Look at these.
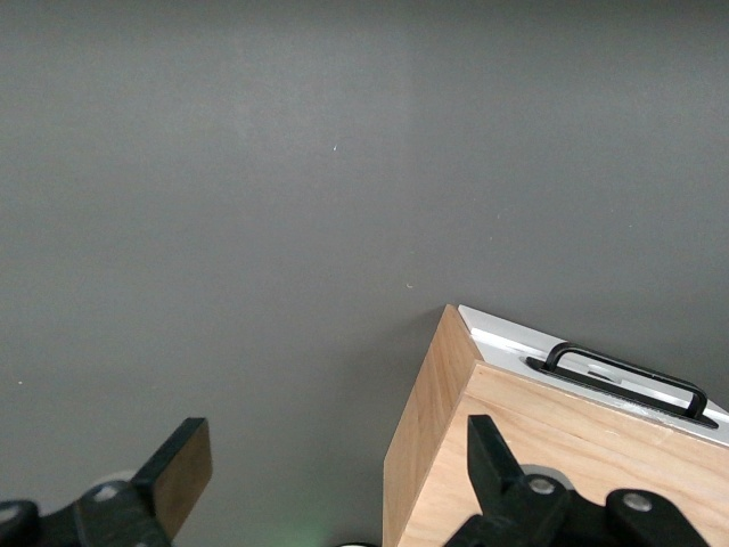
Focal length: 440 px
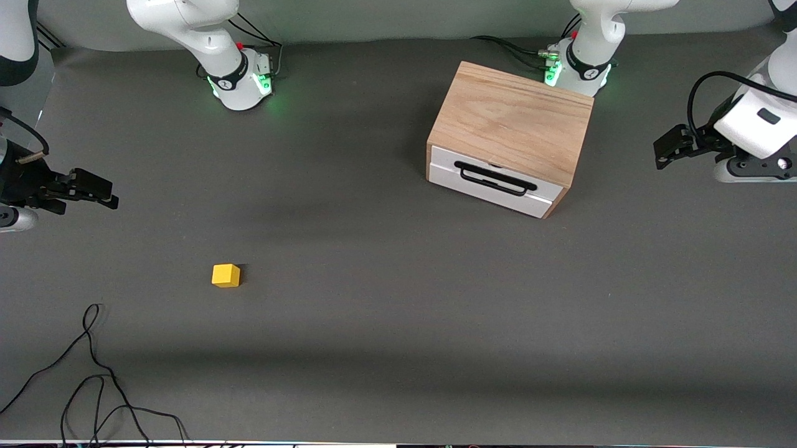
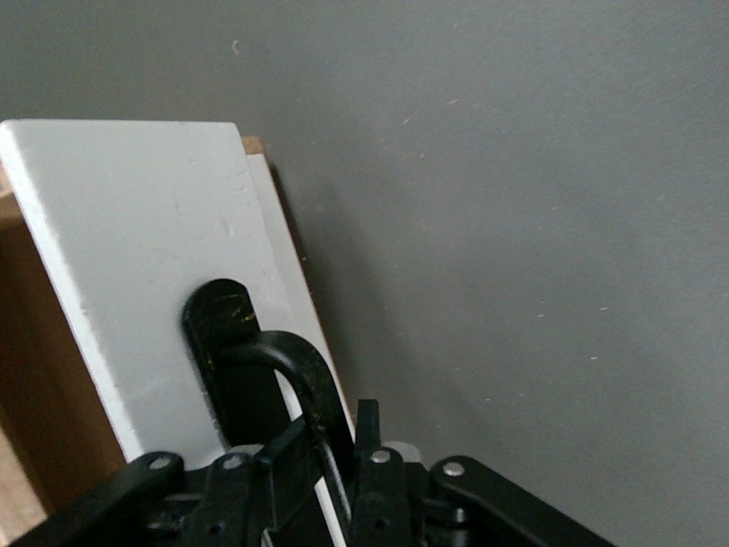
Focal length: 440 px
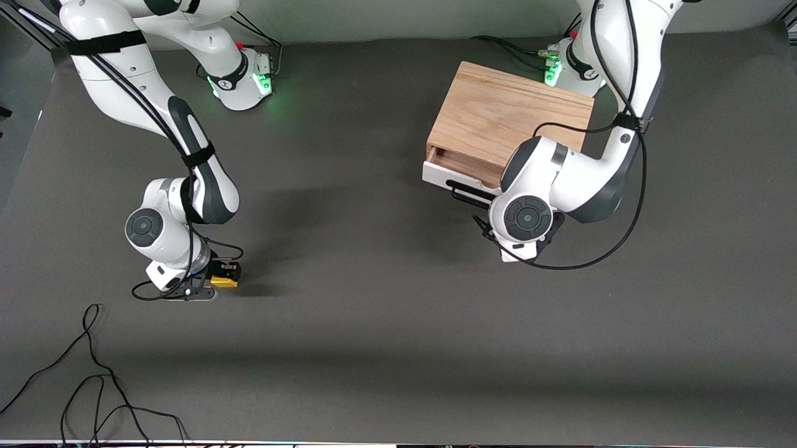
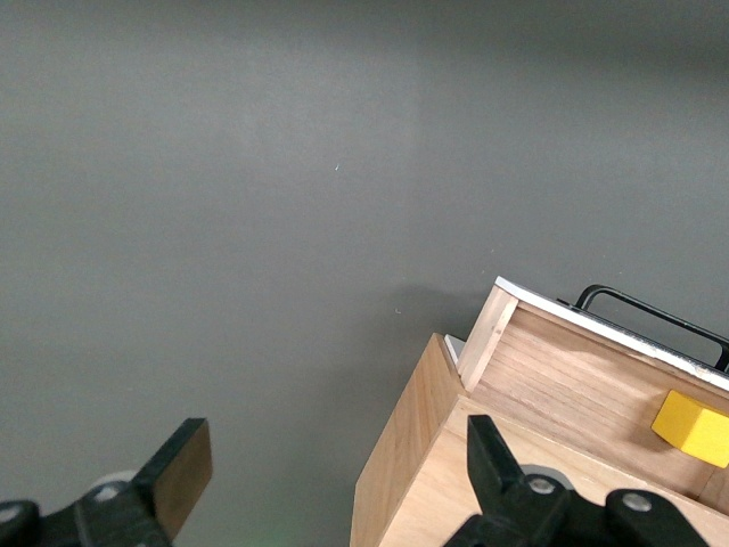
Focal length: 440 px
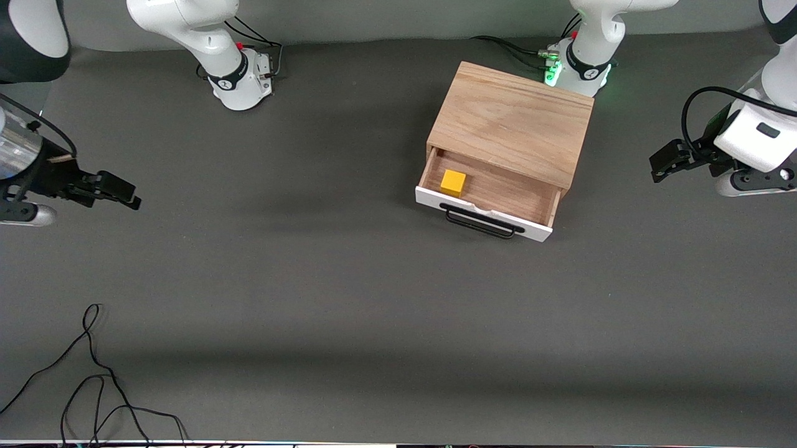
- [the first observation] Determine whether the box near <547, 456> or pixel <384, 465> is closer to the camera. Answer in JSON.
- {"answer": "box near <547, 456>"}
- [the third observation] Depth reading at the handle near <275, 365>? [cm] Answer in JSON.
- {"answer_cm": 14.4}
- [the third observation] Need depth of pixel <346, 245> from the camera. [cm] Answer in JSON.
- {"answer_cm": 30.1}
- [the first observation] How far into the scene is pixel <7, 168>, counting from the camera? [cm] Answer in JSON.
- {"answer_cm": 58.9}
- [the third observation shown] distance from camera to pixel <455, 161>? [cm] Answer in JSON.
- {"answer_cm": 25.9}
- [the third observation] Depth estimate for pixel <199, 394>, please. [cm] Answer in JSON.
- {"answer_cm": 14.6}
